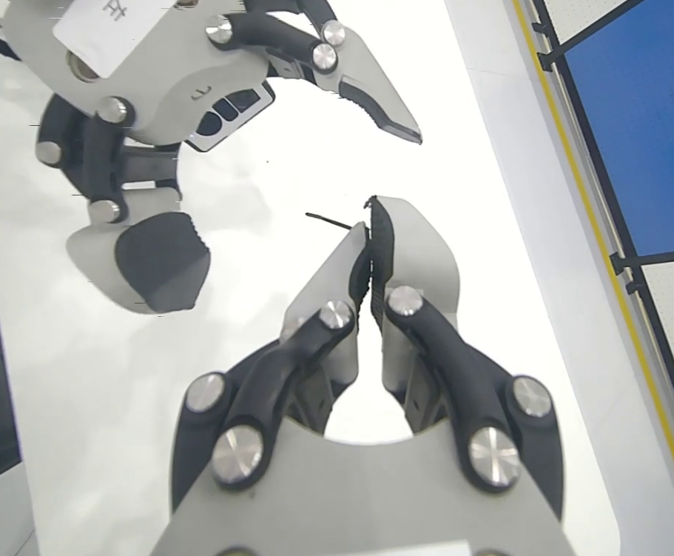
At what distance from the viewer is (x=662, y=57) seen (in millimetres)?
1412

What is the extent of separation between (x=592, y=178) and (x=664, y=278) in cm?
69.9

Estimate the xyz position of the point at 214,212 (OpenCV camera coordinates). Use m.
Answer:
(-0.103, -0.059, 0.296)

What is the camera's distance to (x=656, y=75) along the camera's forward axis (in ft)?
4.776

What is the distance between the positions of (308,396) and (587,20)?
264.6 centimetres

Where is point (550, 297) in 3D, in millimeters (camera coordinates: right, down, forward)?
(1063, 91, 1554)

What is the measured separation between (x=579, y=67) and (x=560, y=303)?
1489 mm

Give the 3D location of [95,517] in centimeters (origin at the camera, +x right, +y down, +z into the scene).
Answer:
(-14.7, 14.6, 24.9)

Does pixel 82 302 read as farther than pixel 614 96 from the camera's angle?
No

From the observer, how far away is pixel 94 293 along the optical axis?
0.839ft

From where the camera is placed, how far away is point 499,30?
1637 millimetres

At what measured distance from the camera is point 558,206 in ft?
5.535

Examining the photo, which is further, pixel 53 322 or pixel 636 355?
pixel 636 355

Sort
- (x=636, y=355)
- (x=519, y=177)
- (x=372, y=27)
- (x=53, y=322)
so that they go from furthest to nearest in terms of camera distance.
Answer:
(x=636, y=355) > (x=519, y=177) > (x=372, y=27) > (x=53, y=322)

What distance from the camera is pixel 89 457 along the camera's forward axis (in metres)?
0.249

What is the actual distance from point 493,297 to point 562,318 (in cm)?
145.1

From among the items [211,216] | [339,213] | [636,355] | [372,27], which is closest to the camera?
[211,216]

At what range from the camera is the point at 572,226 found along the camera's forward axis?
5.610 feet

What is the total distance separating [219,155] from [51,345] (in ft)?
0.592

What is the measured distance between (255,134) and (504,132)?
66.77 inches

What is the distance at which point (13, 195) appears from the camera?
0.239 m

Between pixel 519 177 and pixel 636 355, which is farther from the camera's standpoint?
pixel 636 355

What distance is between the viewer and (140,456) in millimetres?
262
